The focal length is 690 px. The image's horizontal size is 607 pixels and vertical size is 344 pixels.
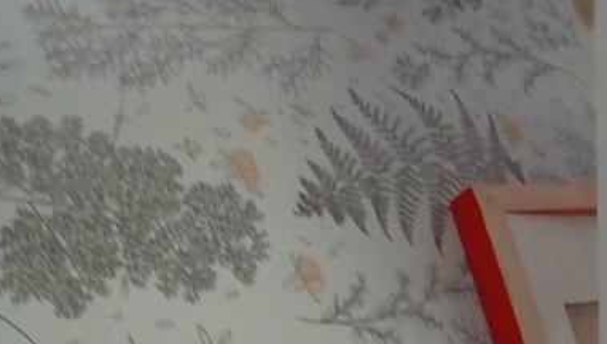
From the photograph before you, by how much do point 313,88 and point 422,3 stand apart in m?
0.118

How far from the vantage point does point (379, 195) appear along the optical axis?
35.6cm

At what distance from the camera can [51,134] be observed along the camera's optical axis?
294mm

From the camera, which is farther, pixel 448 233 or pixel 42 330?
pixel 448 233

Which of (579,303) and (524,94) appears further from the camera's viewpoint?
(524,94)

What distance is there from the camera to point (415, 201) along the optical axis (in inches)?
14.32

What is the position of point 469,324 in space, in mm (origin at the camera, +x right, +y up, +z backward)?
(82, -76, -340)

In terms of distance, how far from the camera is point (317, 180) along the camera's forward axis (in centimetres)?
34.3

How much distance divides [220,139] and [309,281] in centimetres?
7.9

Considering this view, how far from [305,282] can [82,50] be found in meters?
0.149

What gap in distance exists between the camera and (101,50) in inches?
12.81

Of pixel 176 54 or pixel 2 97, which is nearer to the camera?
pixel 2 97

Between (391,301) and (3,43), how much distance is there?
212mm

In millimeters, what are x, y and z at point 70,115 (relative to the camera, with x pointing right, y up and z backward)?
(-102, 25, -302)

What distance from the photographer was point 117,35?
33.3cm

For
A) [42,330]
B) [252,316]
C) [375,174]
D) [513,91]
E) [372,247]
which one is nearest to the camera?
[42,330]

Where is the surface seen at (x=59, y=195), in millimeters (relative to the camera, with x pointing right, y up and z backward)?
(-101, -10, -282)

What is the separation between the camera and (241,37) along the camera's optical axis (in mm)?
367

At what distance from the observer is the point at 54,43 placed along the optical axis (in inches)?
12.45

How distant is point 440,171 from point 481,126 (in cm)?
5.1

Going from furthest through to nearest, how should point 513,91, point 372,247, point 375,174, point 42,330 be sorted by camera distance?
point 513,91, point 375,174, point 372,247, point 42,330

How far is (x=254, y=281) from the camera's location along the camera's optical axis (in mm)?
301
